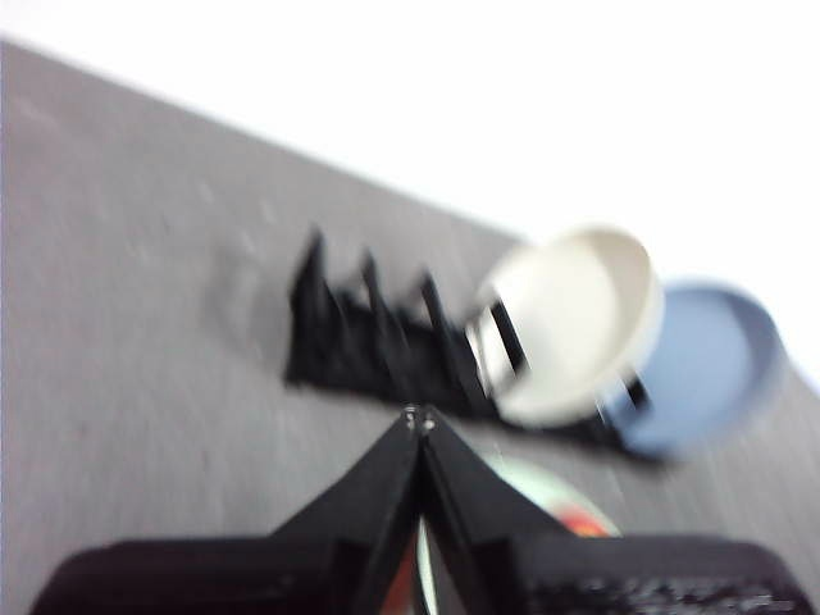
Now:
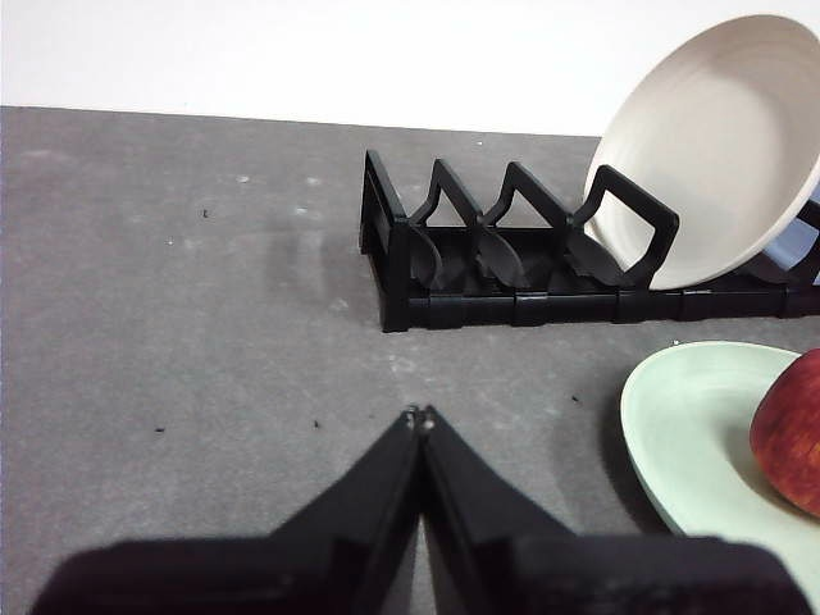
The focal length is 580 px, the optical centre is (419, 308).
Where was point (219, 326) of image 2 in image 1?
[152, 346]
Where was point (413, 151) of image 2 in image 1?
[364, 206]
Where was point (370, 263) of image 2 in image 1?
[291, 315]
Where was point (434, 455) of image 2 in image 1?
on the gripper
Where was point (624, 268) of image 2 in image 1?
[484, 379]
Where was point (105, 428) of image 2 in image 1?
[43, 419]
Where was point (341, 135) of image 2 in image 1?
[308, 168]
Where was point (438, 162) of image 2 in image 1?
[369, 257]
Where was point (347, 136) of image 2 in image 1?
[311, 174]
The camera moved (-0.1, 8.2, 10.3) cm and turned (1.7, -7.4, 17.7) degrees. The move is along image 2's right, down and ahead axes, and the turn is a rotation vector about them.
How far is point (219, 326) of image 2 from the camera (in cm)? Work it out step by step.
Same point in image 1: (152, 346)
Lens distortion: small
With the camera's turn undone = (152, 346) rotated by (-1.7, 7.4, -17.7) degrees = (261, 426)
Disparity in y = 426 - 326 = 100 px
Pixels from centre = 426 - 308 = 118 px
Depth = (focal length * move down - pixels from centre * move ahead) / disparity = (580 * 8.2 - 118 * 10.3) / 100 = (4756 - 1215.4) / 100 = 3540.6 / 100 = 35.4 cm
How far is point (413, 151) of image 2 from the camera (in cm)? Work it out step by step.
Same point in image 1: (364, 206)
Lens distortion: small
With the camera's turn undone = (364, 206) rotated by (-1.7, 7.4, -17.7) degrees = (413, 234)
Disparity in y = 234 - 151 = 83 px
Pixels from centre = 234 - 308 = -74 px
Depth = (focal length * move down - pixels from centre * move ahead) / disparity = (580 * 8.2 - (-74) * 10.3) / 83 = (4756 - (-762.2)) / 83 = 5518.2 / 83 = 66.5 cm
